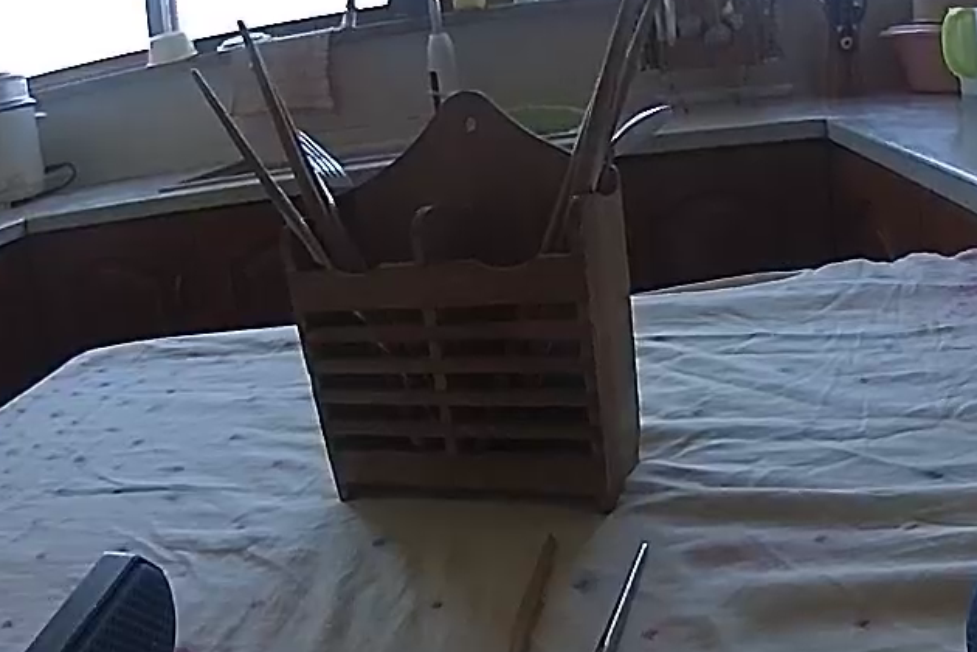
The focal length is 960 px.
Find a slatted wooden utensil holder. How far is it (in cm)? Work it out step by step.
Location: (462, 371)
Endpoints: (443, 109), (478, 496)
Span in pixels = sqrt((478 - 443)**2 + (496 - 109)**2) = 389 px
Actual span ~ 18.8 cm
Depth = focal length * actual span / span in pixels = 960 * 18.8 / 389 = 46.4 cm
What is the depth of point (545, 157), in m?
0.452
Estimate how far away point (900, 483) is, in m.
0.398
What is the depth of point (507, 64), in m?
1.976
